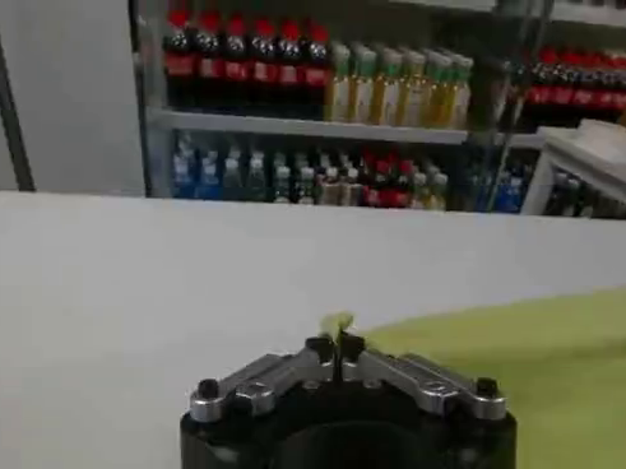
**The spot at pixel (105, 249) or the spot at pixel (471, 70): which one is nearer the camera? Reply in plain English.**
the spot at pixel (105, 249)

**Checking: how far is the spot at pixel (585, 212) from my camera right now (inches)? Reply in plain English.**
Looks like 55.3 inches.

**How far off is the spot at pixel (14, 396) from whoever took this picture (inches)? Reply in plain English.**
The depth is 9.7 inches.

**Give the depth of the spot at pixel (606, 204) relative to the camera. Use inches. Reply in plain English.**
I'd say 54.6 inches.

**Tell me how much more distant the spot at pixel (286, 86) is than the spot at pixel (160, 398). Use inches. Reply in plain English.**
Close to 35.1 inches.

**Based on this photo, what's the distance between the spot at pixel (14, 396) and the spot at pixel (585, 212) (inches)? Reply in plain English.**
approx 62.9 inches

